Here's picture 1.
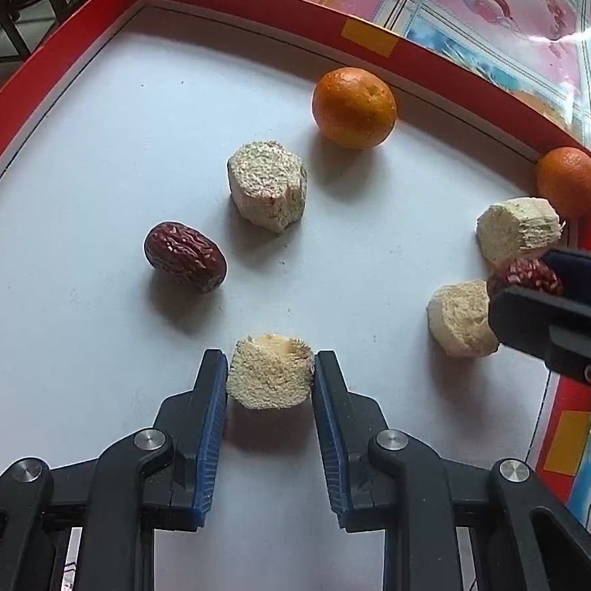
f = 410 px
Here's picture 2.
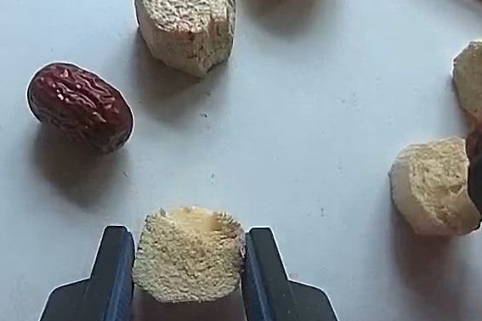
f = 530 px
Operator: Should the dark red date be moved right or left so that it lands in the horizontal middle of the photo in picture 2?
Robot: Right.
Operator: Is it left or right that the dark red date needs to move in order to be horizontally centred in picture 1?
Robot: Right.
